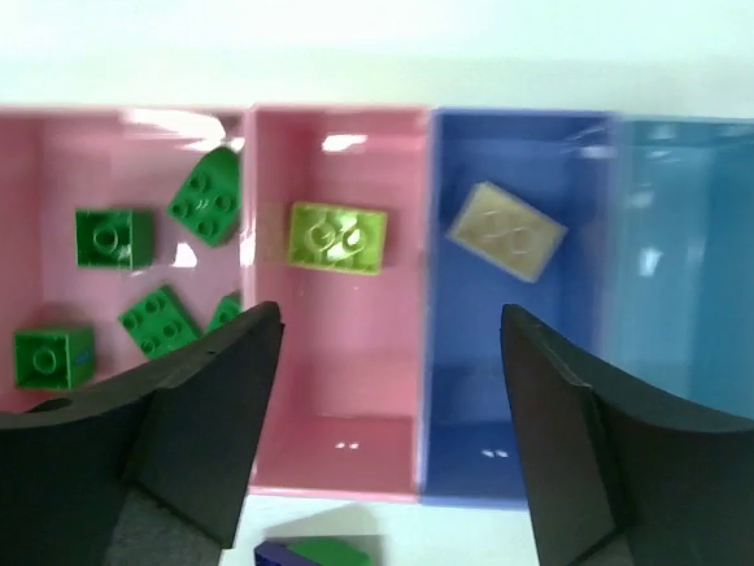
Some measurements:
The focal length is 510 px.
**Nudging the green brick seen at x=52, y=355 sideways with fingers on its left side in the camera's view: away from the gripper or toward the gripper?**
toward the gripper

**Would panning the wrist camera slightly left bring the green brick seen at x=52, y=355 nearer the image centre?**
yes

